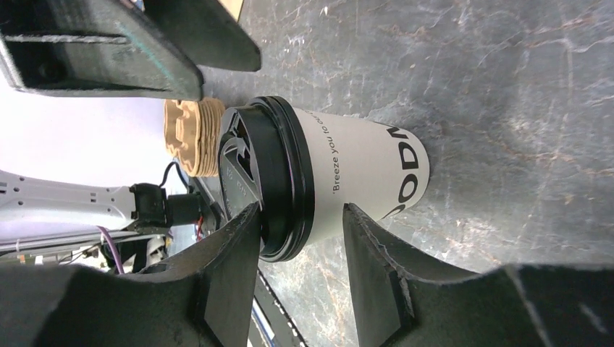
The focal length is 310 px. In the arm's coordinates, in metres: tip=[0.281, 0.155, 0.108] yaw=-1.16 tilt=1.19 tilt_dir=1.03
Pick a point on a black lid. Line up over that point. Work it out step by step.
Black lid: at (265, 162)
Going straight down, the gripper lands at: (396, 200)
Gap right in the picture ≈ 0.006 m (measured parallel to the ground, though from here the point appears left of the landing spot)
Gap up in the picture ≈ 0.022 m
Picture right, in the arm's axes = (cos(yaw), sin(yaw)) = (cos(-1.16), sin(-1.16)) = (0.399, -0.917)
Picture up, in the arm's axes = (-sin(yaw), cos(yaw)) = (0.917, 0.399)
Move = gap right * picture right + gap up * picture up = 0.006 * (0.399, -0.917) + 0.022 * (0.917, 0.399) = (0.023, 0.003) m
Goal = tip + move = (0.281, 0.155) + (0.023, 0.003) = (0.304, 0.158) m
Length of the move = sqrt(0.023^2 + 0.003^2) = 0.023 m
Already lined up (within 0.02 m)? 0.023 >= 0.02, so no
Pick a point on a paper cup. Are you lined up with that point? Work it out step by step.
Paper cup: at (325, 160)
Going straight down, the gripper lands at: (396, 200)
Gap right in the picture ≈ 0.011 m (measured parallel to the ground, though from here the point appears left of the landing spot)
Gap up in the picture ≈ 0.023 m
Picture right, in the arm's axes = (cos(yaw), sin(yaw)) = (cos(-1.16), sin(-1.16)) = (0.399, -0.917)
Picture up, in the arm's axes = (-sin(yaw), cos(yaw)) = (0.917, 0.399)
Move = gap right * picture right + gap up * picture up = 0.011 * (0.399, -0.917) + 0.023 * (0.917, 0.399) = (0.025, -0.001) m
Goal = tip + move = (0.281, 0.155) + (0.025, -0.001) = (0.306, 0.154) m
Length of the move = sqrt(0.025^2 + (-0.001)^2) = 0.025 m
Lined up (within 0.02 m)? 0.025 >= 0.02, so no
